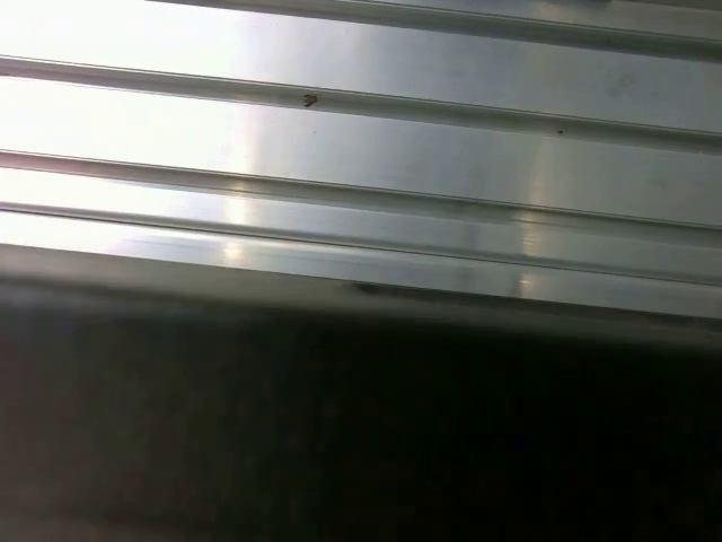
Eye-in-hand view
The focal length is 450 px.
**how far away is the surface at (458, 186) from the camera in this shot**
19.6 centimeters

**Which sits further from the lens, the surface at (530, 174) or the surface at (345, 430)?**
the surface at (530, 174)

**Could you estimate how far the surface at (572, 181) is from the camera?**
19.6 centimeters

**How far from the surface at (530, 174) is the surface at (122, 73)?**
18.3 centimeters

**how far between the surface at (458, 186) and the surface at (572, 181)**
5.1 centimeters

